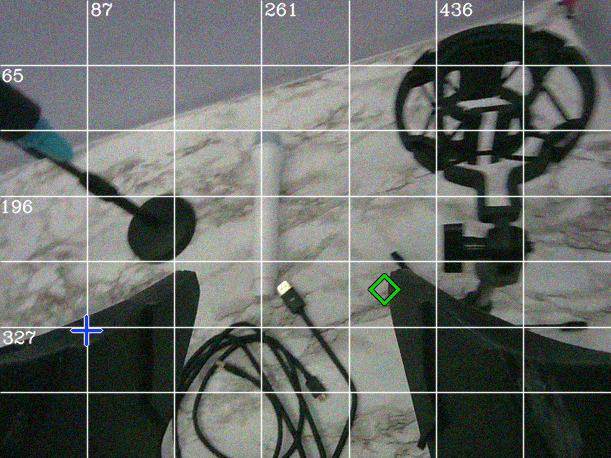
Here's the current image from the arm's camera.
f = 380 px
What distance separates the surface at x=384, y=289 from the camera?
43.4 centimetres.

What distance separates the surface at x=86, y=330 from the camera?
8.7 centimetres.

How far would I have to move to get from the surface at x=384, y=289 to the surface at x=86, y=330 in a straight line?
37.7 centimetres.

